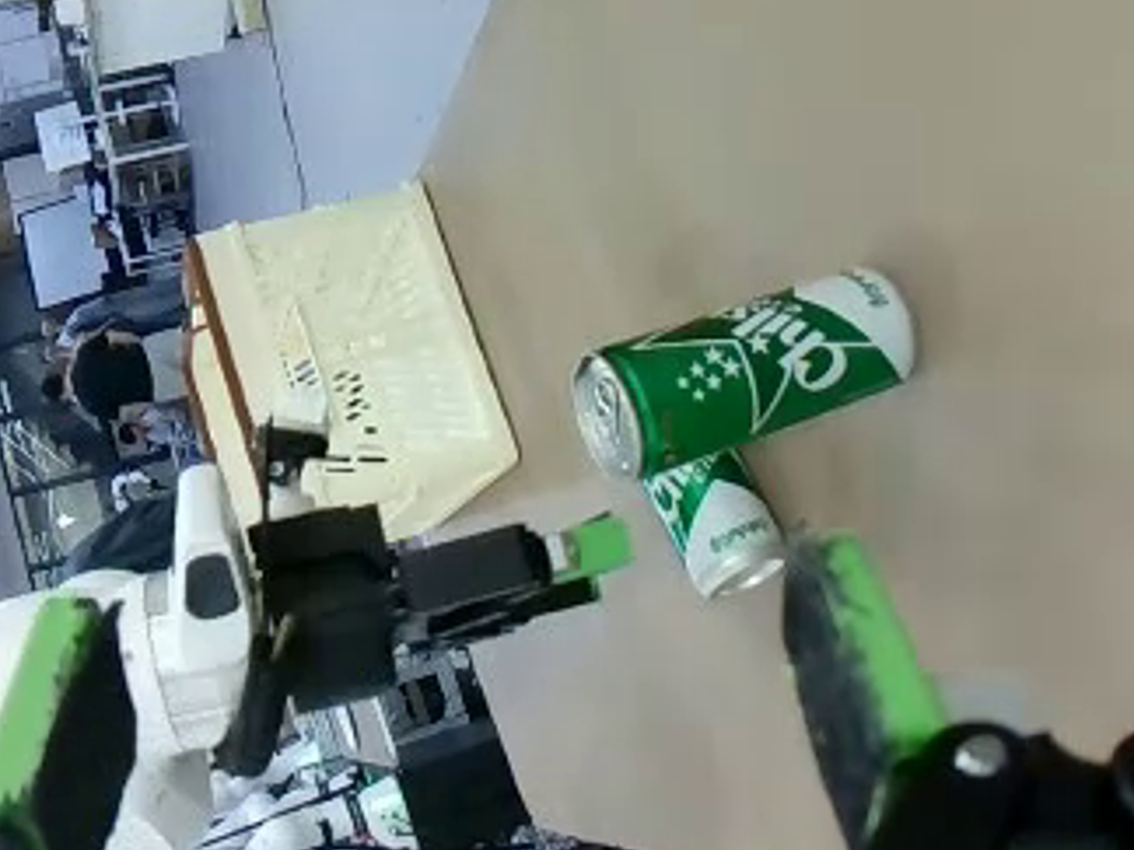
Ignore everything else; how wide is the can seen at column 722, row 379? Round it.
about 2 inches
I'm trying to tell which is farther from the camera, the can seen at column 722, row 379 or the basket seen at column 323, row 309.
the basket
What is the Euclidean distance between the can seen at column 722, row 379 and the basket seen at column 323, row 309? Round it.
about 23 inches
